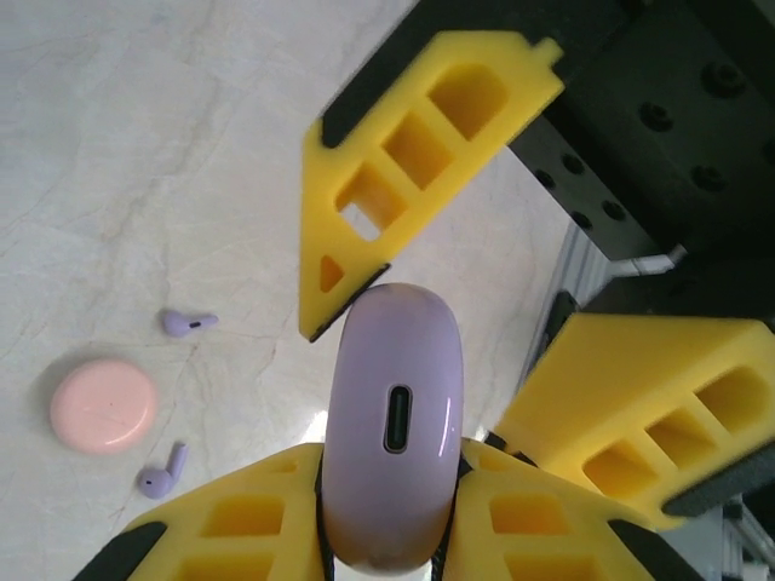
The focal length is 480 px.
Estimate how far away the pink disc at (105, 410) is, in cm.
24.3
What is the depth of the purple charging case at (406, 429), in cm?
6.8
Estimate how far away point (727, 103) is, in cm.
7.9
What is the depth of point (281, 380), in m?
0.330
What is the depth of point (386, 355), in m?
0.069
